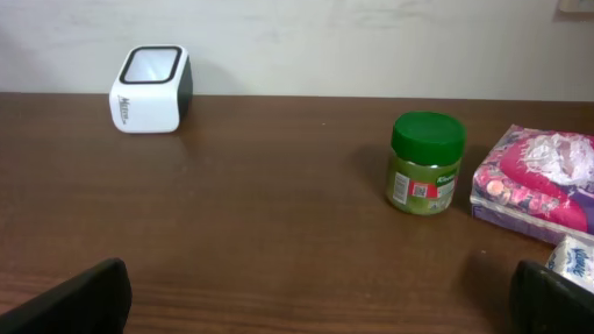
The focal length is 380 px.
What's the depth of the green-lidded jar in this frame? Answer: About 330 mm
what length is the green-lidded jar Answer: About 98 mm
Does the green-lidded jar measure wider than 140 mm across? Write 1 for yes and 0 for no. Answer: 0
